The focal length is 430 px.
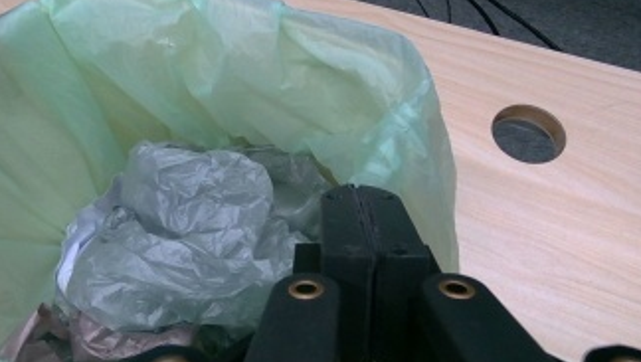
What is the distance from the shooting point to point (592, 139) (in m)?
0.293

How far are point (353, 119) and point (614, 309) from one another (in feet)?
0.625

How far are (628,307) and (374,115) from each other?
7.63 inches

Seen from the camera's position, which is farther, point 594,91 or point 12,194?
point 594,91

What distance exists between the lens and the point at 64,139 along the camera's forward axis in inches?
7.72

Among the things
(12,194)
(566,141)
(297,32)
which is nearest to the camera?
(297,32)

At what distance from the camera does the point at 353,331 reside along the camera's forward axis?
0.257 feet

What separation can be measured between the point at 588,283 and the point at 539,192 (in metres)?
0.061

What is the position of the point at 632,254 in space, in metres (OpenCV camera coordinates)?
(0.185, 0.044, 0.253)

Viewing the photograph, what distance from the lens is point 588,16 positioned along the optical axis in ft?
4.036

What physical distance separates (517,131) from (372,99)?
193mm

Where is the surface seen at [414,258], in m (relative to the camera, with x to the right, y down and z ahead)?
(0.017, 0.014, 0.077)

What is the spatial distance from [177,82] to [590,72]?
0.298 metres

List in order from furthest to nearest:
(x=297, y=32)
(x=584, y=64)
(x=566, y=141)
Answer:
1. (x=584, y=64)
2. (x=566, y=141)
3. (x=297, y=32)

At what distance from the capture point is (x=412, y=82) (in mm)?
151

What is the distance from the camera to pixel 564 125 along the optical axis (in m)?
0.299

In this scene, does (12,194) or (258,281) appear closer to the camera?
(258,281)

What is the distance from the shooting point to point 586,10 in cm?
124.2

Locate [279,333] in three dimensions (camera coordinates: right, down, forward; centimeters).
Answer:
(-0.6, 2.1, 6.0)

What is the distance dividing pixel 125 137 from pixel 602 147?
297 mm

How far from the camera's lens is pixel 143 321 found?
131 mm

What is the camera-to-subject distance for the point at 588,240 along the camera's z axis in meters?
0.258
